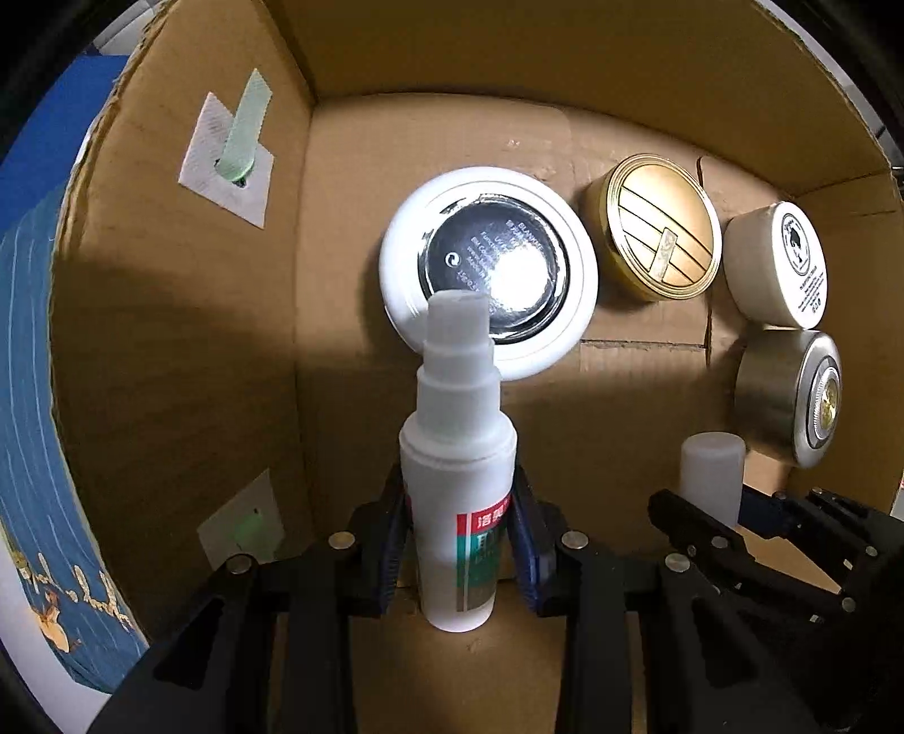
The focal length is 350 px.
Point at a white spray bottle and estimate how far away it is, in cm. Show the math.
Position in the image: (456, 442)
Edges: (401, 455), (514, 467)
Size in pixels = sqrt((514 - 401)^2 + (467 - 455)^2) = 114 px
Physical size ≈ 2.9 cm
Depth = focal length * physical size / size in pixels = 350 * 2.9 / 114 = 8.9 cm
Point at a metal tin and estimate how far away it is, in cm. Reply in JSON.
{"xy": [651, 220], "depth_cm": 10.9}
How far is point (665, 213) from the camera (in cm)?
10.8
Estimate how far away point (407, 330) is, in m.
0.10
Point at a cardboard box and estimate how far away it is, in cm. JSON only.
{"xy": [218, 350], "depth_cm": 8.3}
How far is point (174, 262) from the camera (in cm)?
6.1
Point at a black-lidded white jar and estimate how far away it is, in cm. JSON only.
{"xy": [487, 230], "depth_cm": 10.1}
